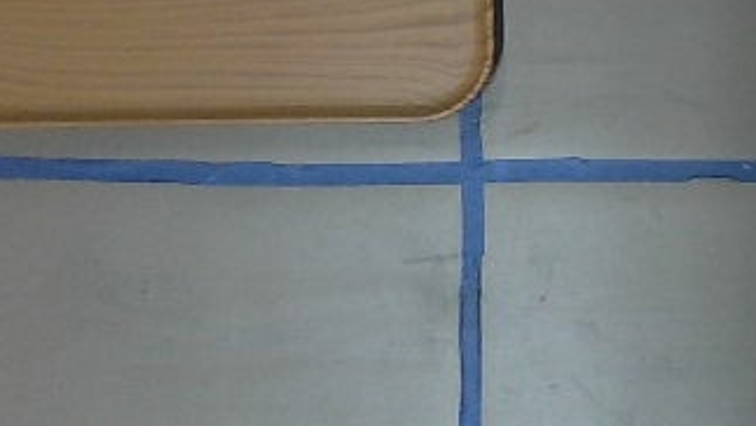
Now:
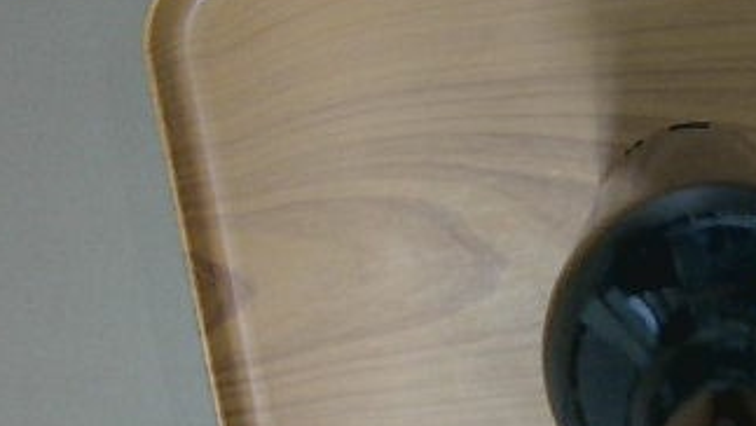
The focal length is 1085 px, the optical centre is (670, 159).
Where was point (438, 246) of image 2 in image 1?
out of view
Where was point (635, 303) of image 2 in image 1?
out of view
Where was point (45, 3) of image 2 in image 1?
out of view
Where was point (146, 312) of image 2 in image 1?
out of view
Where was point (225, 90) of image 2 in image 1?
out of view
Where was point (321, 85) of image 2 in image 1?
out of view
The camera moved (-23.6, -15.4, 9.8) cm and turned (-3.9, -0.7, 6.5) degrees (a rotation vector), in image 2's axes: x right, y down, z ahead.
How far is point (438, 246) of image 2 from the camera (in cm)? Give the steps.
Match in image 1: out of view, so can't triangulate
Depth ≈ 37.9 cm
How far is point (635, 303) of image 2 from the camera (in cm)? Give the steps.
Match in image 1: out of view, so can't triangulate
Depth ≈ 19.9 cm
